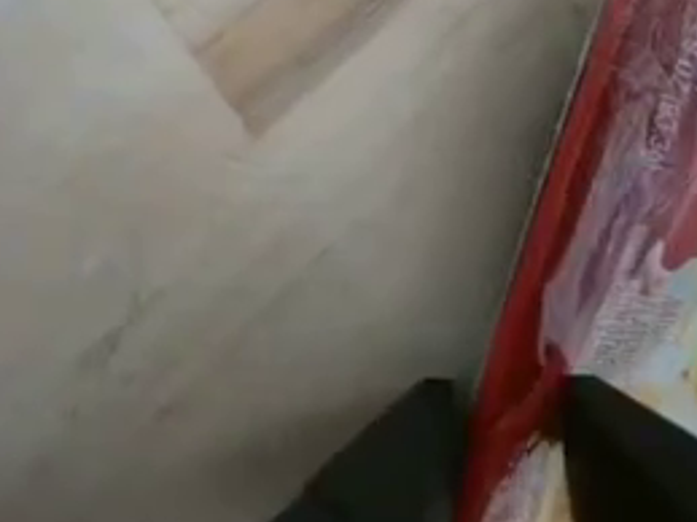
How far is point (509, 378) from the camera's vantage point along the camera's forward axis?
0.09 metres

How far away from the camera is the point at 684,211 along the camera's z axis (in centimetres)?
9.6

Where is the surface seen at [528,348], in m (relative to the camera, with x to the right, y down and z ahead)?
(0.019, 0.009, 0.091)

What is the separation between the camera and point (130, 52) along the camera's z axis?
6.9cm

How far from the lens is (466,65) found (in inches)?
3.49

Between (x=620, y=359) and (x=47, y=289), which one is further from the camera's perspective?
(x=620, y=359)

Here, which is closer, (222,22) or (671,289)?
(222,22)

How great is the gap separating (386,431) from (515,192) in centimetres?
3.2

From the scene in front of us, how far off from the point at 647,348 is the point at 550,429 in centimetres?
1.7

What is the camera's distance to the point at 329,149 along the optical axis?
8.3cm

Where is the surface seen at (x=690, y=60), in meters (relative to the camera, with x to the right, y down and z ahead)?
(0.036, -0.021, 0.089)

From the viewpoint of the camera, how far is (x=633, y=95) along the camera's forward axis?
0.282 feet

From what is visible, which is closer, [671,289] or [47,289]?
[47,289]

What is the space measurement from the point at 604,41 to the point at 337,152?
1.15 inches

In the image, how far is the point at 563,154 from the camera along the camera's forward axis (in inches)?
3.41

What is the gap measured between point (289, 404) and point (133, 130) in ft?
0.11

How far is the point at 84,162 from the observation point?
70mm

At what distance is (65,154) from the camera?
0.228ft

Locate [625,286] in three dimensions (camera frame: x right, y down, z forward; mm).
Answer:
(31, 3, 95)
